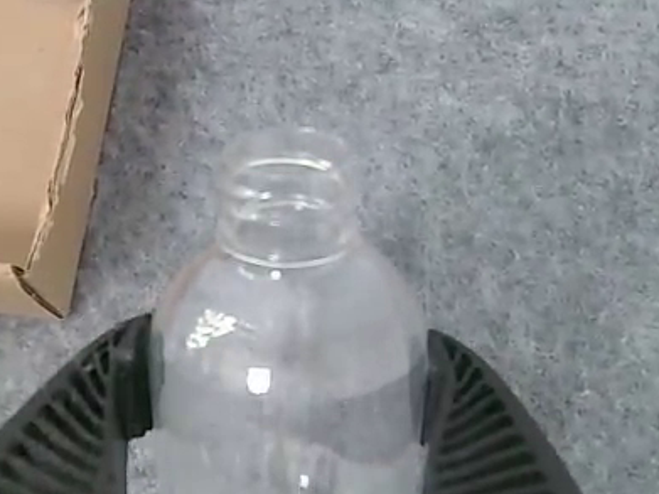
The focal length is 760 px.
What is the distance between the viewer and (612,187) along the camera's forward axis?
0.27 metres

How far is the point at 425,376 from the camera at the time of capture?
0.13 metres

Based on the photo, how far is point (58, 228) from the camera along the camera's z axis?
0.20 meters

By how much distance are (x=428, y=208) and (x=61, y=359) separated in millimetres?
130

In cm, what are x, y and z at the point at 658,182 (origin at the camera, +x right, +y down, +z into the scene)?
(11.4, -2.2, 27.1)

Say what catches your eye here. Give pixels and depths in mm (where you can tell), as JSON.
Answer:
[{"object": "cardboard box", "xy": [96, 42], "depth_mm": 222}, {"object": "clear plastic bottle", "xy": [289, 430]}]

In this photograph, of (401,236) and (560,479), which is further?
(401,236)

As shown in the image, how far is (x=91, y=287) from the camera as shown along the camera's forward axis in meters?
0.24

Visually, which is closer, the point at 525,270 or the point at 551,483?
the point at 551,483

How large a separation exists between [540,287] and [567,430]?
0.05m

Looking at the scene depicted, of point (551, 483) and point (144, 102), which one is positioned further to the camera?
point (144, 102)

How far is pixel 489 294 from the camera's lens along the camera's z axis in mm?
252

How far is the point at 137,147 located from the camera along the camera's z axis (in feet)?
0.85

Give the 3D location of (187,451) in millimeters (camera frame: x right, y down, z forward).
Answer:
(-24, 34, 127)

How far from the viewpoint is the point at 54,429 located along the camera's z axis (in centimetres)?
10.3

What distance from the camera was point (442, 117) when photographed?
273 millimetres

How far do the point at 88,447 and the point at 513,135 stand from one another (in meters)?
0.21

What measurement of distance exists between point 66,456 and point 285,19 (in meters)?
0.22
